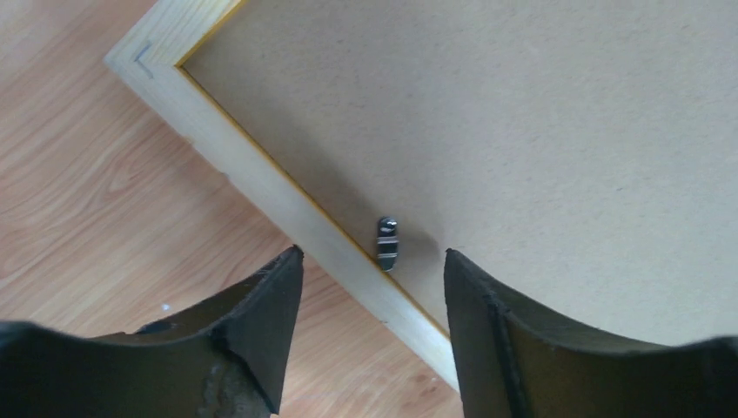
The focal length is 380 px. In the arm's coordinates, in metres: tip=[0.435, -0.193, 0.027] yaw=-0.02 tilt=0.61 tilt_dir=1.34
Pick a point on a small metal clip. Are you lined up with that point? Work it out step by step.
Small metal clip: pixel (388, 243)
Where the gripper would land if lowered straight down: (367, 243)
Gap right in the image ≈ 0.009 m
Gap up in the image ≈ 0.000 m
Image right, in the arm's axes = (cos(yaw), sin(yaw)) = (cos(-0.02), sin(-0.02)) = (1.000, -0.020)
Image up, in the arm's axes = (-sin(yaw), cos(yaw)) = (0.020, 1.000)
Move = gap right · image right + gap up · image up = 0.009 · (1.000, -0.020) + 0.000 · (0.020, 1.000) = (0.009, 0.000) m
New position = tip + move = (0.435, -0.193) + (0.009, 0.000) = (0.444, -0.193) m
Length of the move = √(0.009² + 0.000²) = 0.009 m
Lined up (within 0.02 m)? 0.009 < 0.02, so yes
